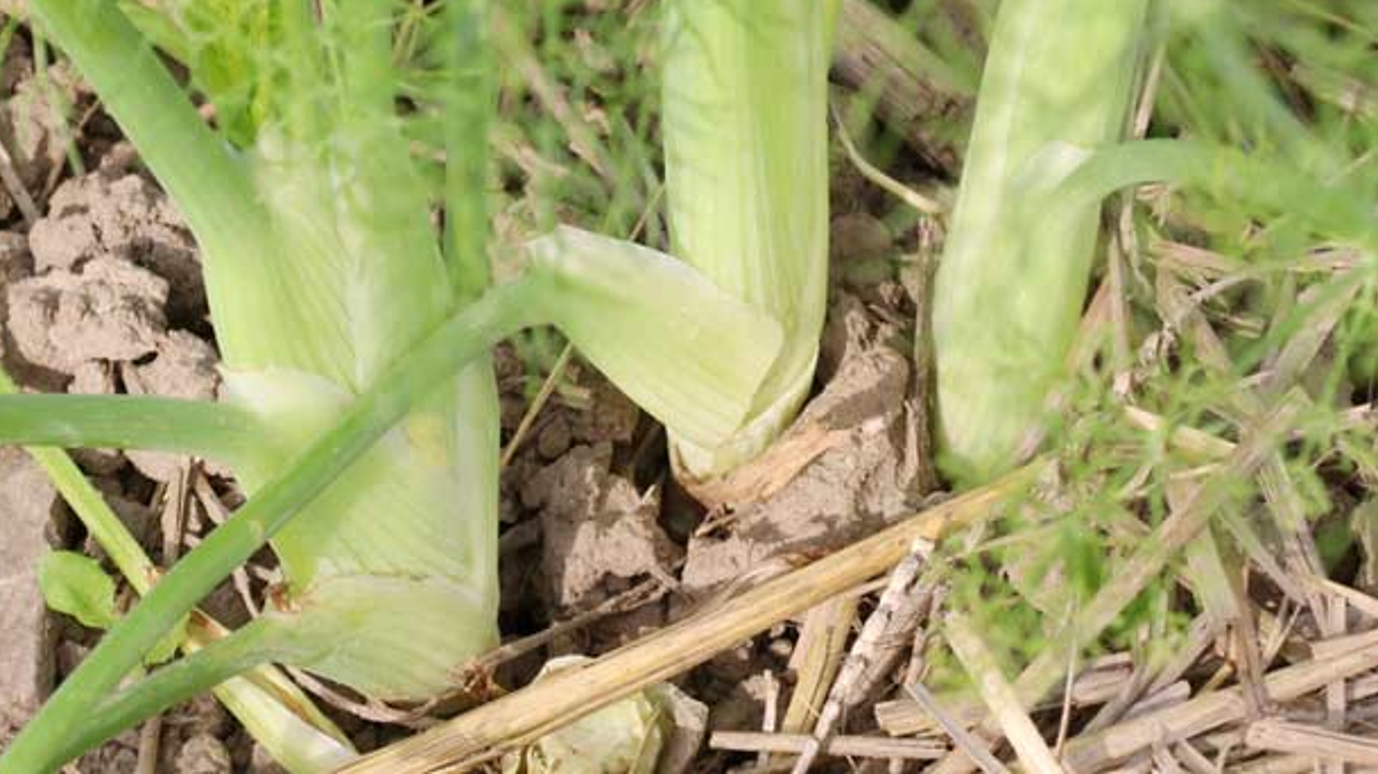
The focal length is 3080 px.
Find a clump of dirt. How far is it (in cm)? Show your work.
Pixel: (822, 467)
Edge pixels: (693, 603), (908, 363)
Span in pixels = √((908 - 693)² + (603 - 363)²) = 322 px
Actual span ≈ 8.4 cm
Distance from the camera = focal length × actual span / span in pixels = 3080 × 8.4 / 322 = 80.3 cm
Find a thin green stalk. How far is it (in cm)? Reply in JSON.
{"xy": [1066, 48], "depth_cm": 75.5}
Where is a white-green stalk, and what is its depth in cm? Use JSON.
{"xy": [727, 107], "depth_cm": 76.1}
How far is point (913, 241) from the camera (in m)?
0.851
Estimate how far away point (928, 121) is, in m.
0.859
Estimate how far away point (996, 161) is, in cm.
77.3
